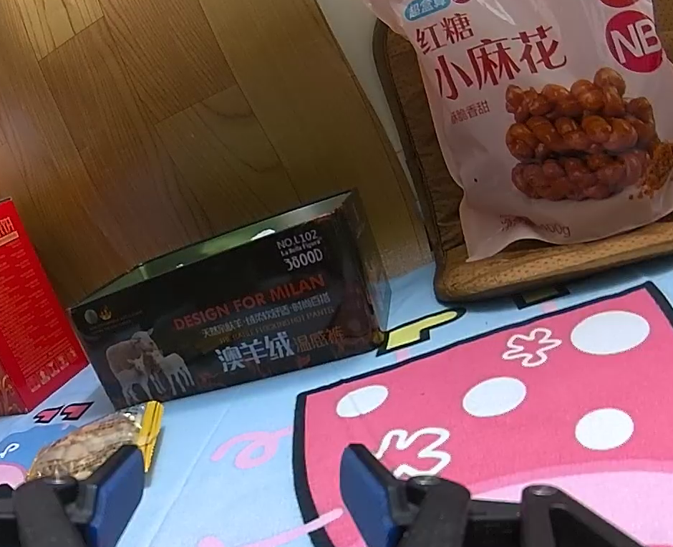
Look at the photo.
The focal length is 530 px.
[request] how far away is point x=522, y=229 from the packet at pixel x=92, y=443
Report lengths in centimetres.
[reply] 31.3 cm
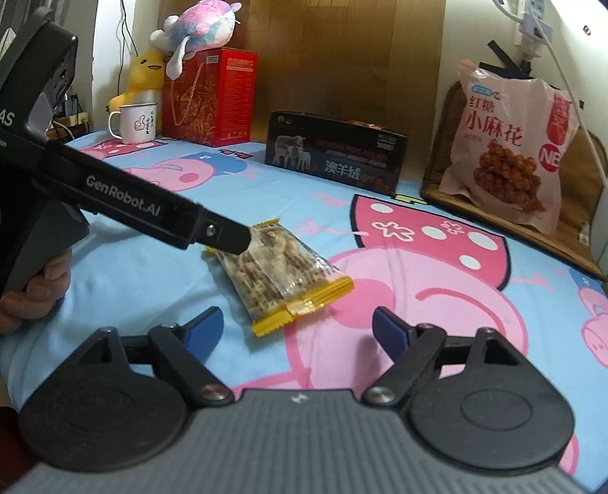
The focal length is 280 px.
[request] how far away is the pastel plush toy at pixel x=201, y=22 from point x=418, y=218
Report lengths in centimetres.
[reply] 53.1 cm
